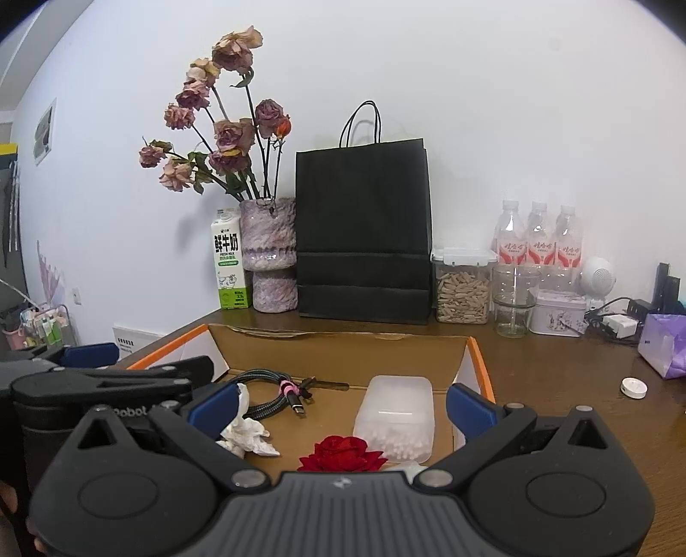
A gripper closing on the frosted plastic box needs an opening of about 6.6 centimeters.
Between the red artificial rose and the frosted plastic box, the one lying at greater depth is the frosted plastic box.
